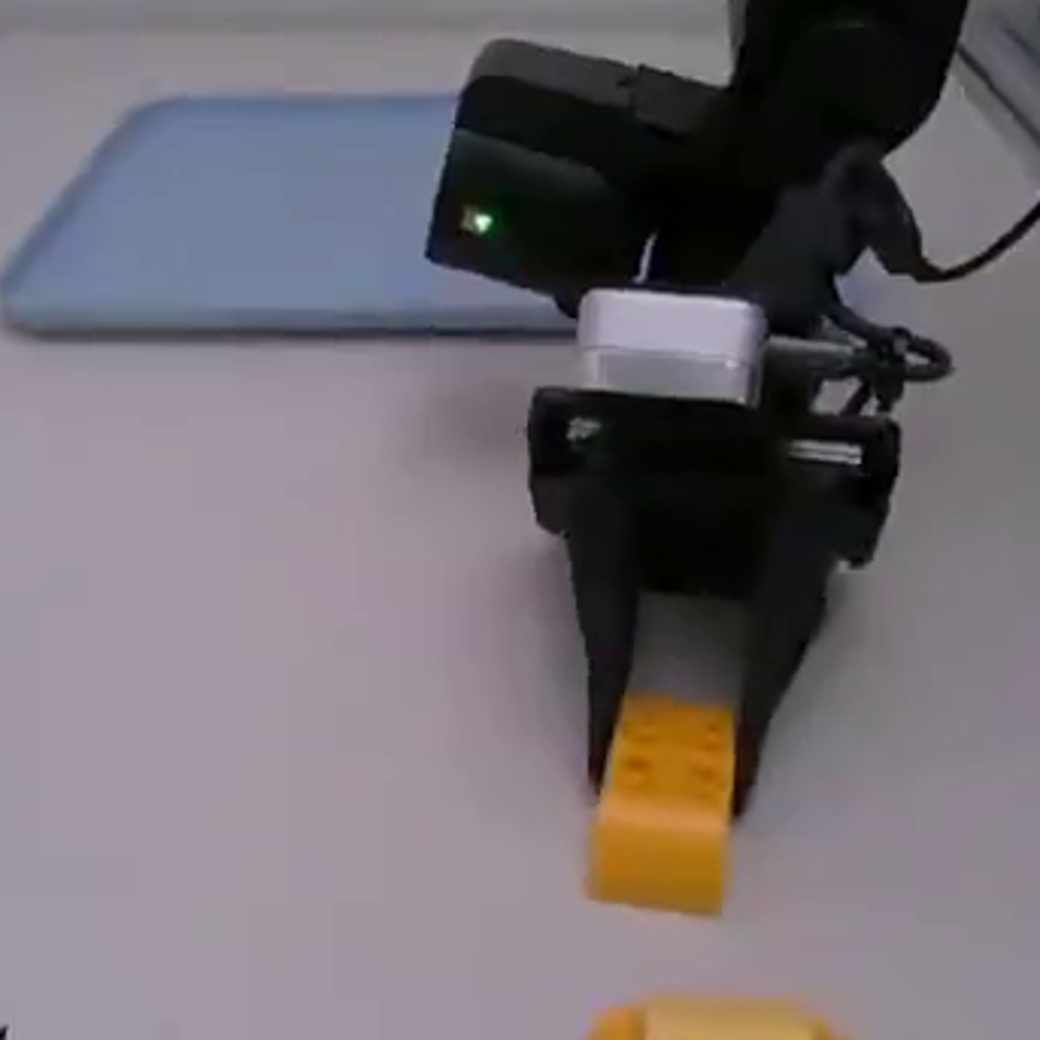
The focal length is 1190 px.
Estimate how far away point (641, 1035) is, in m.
0.23
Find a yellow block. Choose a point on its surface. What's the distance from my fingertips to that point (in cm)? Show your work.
Where the fingertips would meet: pixel (559, 1002), depth ~ 9.5 cm
Yellow block: pixel (659, 850), depth ~ 28.4 cm
Ahead = object depth - fingertip depth = 28.4 - 9.5 = 18.9 cm
Right of the fingertips ~ 2.5 cm
Down from the fingertips ~ 3.2 cm
Straight-line distance = sqrt(ahead**2 + right**2 + down**2) = sqrt(18.9**2 + 2.5**2 + 3.2**2) = 19.3 cm
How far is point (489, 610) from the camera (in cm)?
37.2
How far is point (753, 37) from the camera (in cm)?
31.3
